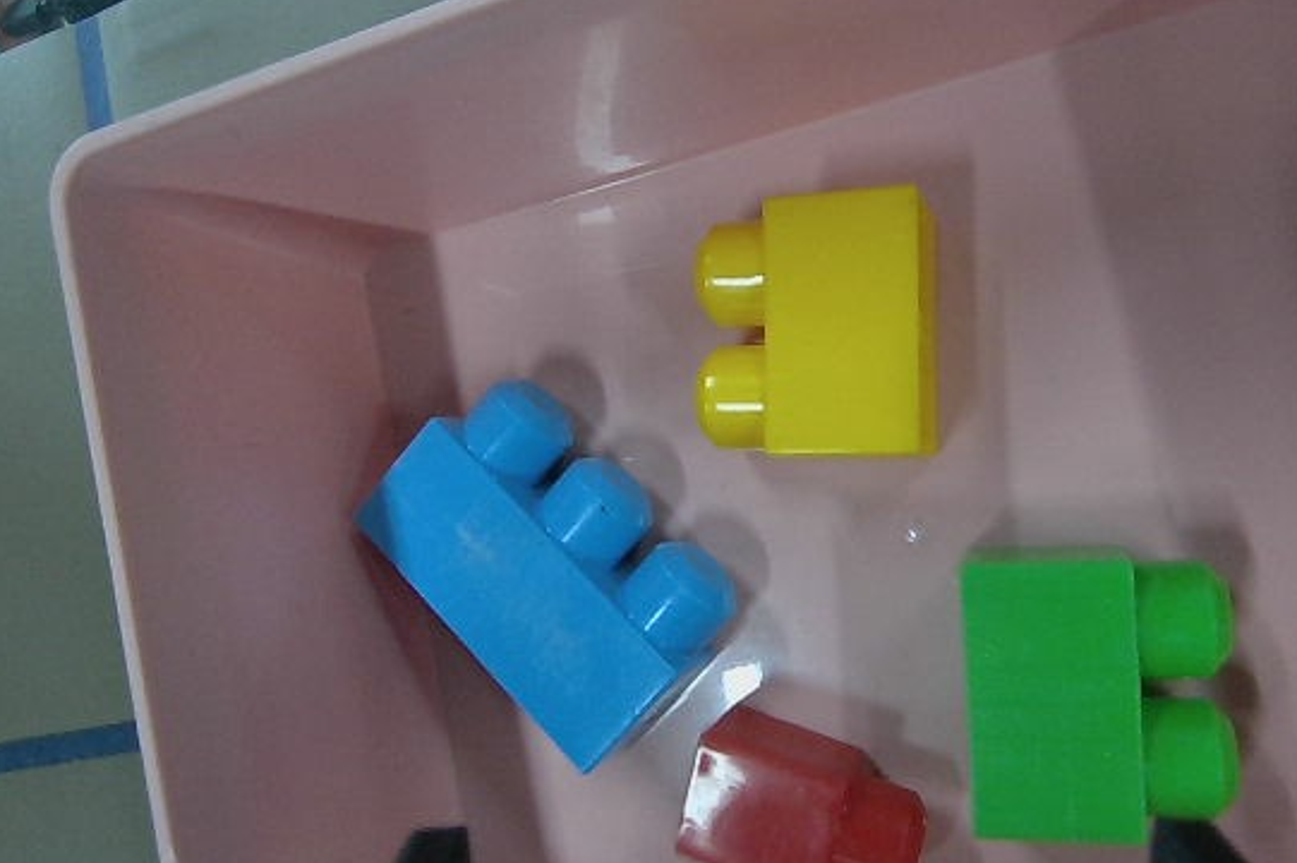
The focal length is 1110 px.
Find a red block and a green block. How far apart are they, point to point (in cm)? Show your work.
Red block: pixel (794, 811), depth ≈ 27.2 cm
Green block: pixel (1082, 756), depth ≈ 24.7 cm
Offset in the image plane ≈ 6.6 cm
Depth offset = 27.2 - 24.7 = 2.5 cm
Straight-line distance = sqrt(offset in the image plane^2 + depth offset^2) = sqrt(6.6^2 + 2.5^2) = 7.1 cm
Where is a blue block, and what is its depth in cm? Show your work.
Pixel: (511, 554)
Opposite edges: (423, 430), (670, 689)
Size in the image = sqrt((670 - 423)^2 + (689 - 430)^2) = 358 px
Physical size ≈ 9.3 cm
Depth = focal length * physical size / size in the image = 1110 * 9.3 / 358 = 28.8 cm
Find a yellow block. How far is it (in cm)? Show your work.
Pixel: (830, 272)
Opposite edges: (816, 195), (816, 451)
Size in the image = 451 - 195 = 256 px
Physical size ≈ 6.1 cm
Depth = focal length * physical size / size in the image = 1110 * 6.1 / 256 = 26.4 cm
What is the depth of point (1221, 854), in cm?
13.3
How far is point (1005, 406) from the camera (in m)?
0.281
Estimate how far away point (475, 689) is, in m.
0.323
